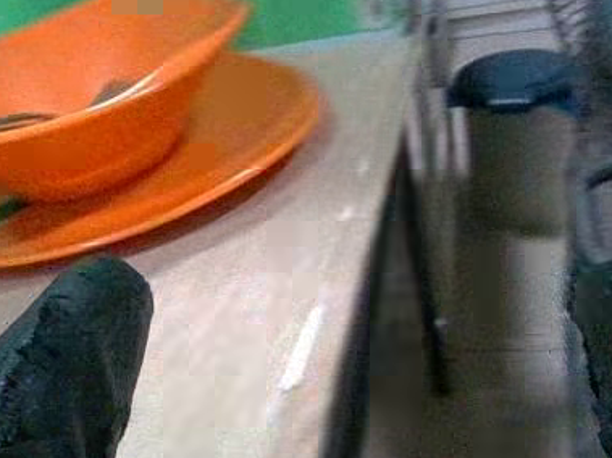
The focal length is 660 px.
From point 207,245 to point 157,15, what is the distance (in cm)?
17.1

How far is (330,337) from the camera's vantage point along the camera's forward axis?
0.721 feet

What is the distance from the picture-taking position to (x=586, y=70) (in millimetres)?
601

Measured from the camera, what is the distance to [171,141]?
32.2 cm

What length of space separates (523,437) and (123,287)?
2.886ft

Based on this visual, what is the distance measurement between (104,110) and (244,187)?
80 millimetres

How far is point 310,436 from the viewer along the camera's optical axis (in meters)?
0.19

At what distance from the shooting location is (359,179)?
29.8 cm

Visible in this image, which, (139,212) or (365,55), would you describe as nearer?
(139,212)

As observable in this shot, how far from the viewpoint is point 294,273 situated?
0.25 meters

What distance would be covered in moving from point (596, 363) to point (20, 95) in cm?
36.3

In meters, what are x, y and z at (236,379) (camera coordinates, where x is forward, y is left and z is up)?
(0.213, 0.023, -0.049)

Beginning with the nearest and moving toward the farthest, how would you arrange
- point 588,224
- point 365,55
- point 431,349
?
point 365,55 → point 588,224 → point 431,349

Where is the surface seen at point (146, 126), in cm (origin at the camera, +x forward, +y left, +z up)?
(27.9, 6.7, 4.3)

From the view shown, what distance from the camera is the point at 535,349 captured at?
0.97 meters

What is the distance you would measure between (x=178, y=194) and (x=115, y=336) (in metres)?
0.21

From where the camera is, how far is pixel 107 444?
7.9cm

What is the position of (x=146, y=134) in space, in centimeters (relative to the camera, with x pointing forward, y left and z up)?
(28.6, 6.9, 4.1)

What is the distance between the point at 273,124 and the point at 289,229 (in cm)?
7.5

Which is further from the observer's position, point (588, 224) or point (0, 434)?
point (588, 224)

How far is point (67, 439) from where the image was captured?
0.227 ft

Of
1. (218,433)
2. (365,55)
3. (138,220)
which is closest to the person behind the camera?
(218,433)
